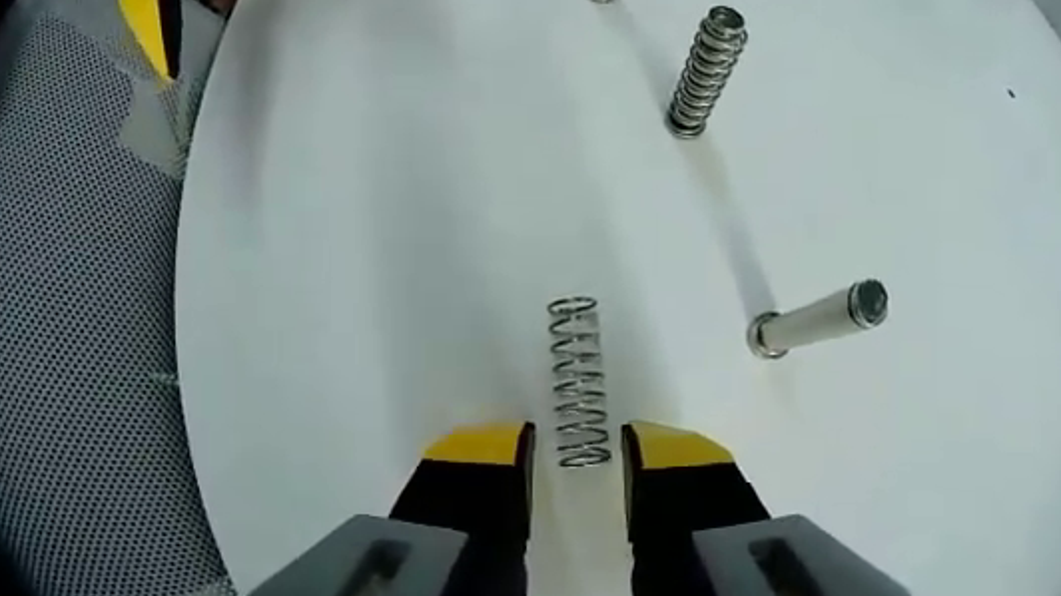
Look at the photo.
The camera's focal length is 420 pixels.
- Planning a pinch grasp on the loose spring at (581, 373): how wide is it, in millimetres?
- About 16 millimetres.
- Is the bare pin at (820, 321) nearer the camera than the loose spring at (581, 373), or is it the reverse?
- The bare pin.
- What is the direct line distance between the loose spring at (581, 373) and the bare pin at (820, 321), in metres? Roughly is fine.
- About 0.07 metres.
